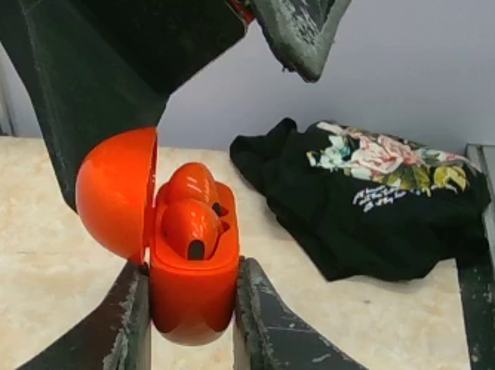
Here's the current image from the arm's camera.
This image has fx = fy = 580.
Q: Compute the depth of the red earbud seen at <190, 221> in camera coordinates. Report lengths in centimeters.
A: About 12.6 cm from the camera.
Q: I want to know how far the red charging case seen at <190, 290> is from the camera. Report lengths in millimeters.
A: Around 120 mm.
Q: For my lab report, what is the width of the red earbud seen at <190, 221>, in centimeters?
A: roughly 1.4 cm
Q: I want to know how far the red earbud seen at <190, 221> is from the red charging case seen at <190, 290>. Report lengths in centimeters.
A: Estimated: 1.6 cm.
